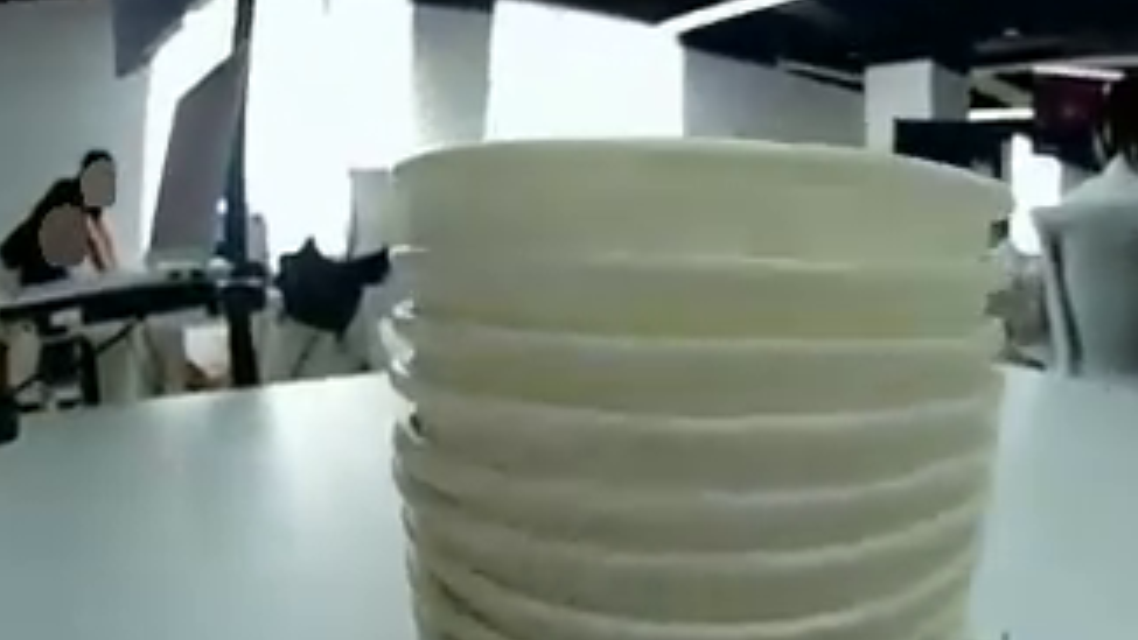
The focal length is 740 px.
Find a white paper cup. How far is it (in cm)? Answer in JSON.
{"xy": [530, 194], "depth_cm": 6.6}
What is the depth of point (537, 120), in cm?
525.7
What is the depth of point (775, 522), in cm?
7.0
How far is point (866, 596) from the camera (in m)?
0.07
